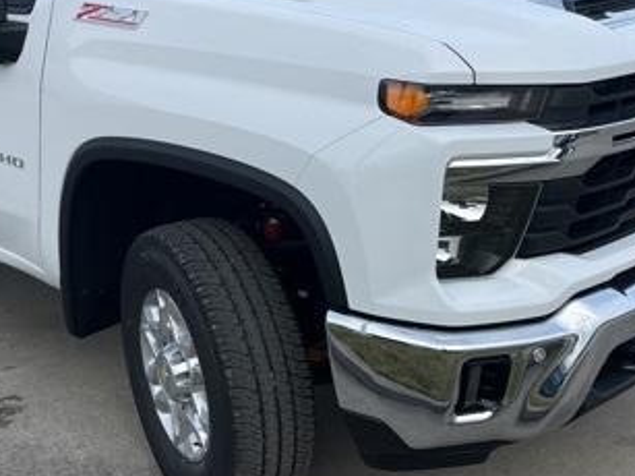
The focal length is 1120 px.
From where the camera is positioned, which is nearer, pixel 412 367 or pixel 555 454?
pixel 412 367

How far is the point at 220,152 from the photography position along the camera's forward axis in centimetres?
275

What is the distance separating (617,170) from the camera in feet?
9.02

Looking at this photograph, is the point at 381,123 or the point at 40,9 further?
the point at 40,9

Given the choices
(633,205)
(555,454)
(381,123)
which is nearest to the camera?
(381,123)

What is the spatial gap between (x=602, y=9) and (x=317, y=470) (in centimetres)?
159

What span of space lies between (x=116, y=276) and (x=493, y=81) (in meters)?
1.51

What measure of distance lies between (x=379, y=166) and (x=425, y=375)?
0.47 meters

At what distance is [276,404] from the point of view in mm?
2835

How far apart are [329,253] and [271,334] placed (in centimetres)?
34

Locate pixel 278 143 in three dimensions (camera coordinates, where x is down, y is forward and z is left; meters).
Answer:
(-0.22, 2.62, 0.09)

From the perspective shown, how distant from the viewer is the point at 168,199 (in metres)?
3.45

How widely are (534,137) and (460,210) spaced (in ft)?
0.73

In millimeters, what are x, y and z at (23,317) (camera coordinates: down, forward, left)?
(342, 4675, 1247)

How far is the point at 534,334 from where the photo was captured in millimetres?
2544

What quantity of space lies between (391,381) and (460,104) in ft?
2.11

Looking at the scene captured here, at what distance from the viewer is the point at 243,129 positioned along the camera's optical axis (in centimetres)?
268

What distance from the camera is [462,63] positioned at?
2.41 m

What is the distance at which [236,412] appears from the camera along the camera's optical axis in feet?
9.28

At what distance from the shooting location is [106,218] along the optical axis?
11.0ft

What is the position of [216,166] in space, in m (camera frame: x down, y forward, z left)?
(-0.18, 2.77, 0.25)

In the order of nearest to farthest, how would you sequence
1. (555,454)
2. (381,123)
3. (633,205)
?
(381,123) → (633,205) → (555,454)

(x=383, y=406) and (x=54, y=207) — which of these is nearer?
(x=383, y=406)
